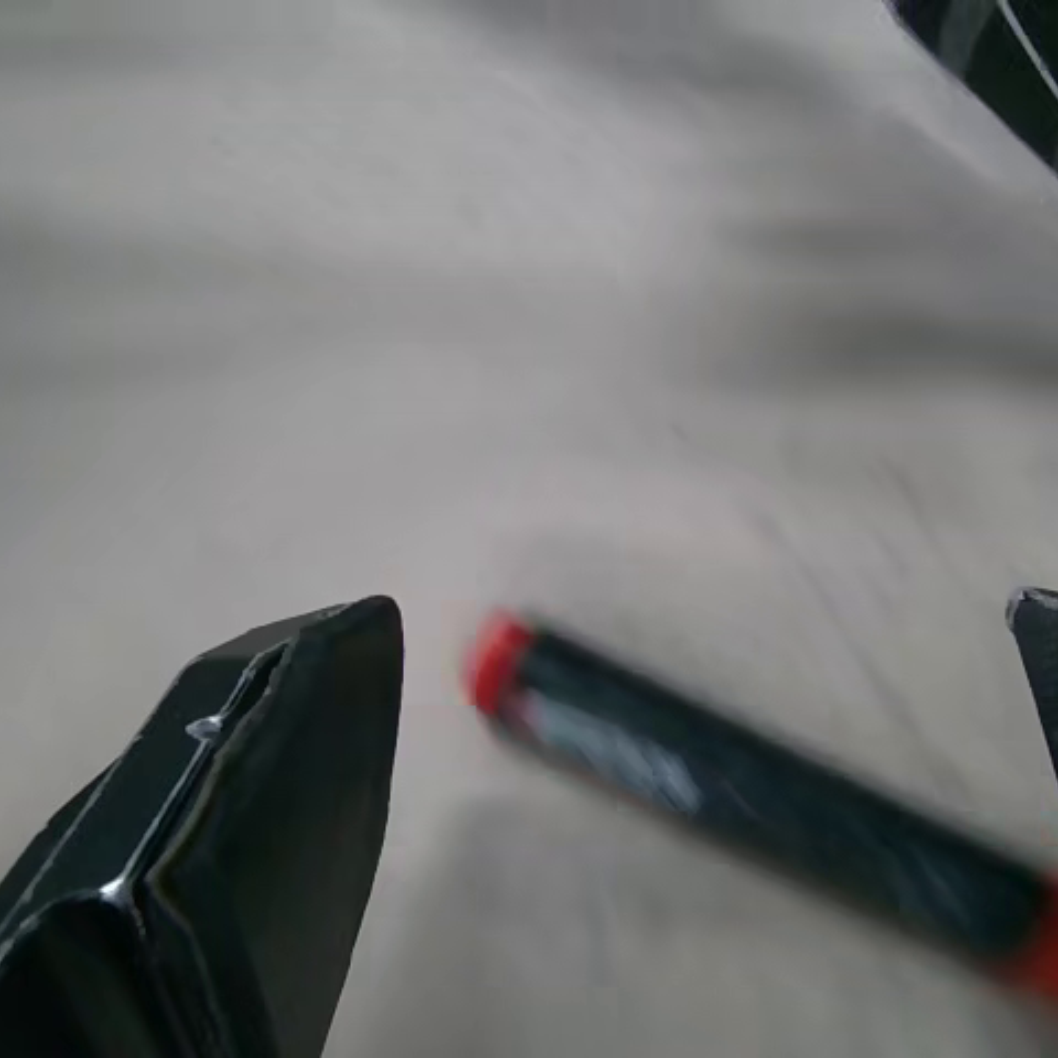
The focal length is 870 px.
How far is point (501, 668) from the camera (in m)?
0.131
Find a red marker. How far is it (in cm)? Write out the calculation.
Position in the image: (770, 805)
Endpoints: (802, 880), (852, 779)
Apparent span = sqrt((852 - 802)^2 + (880 - 779)^2) = 113 px
Physical span: about 1.6 cm
Distance from the camera = focal length * physical span / apparent span = 870 * 1.6 / 113 = 12.3 cm
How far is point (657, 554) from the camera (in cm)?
15.2
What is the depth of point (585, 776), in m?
0.132
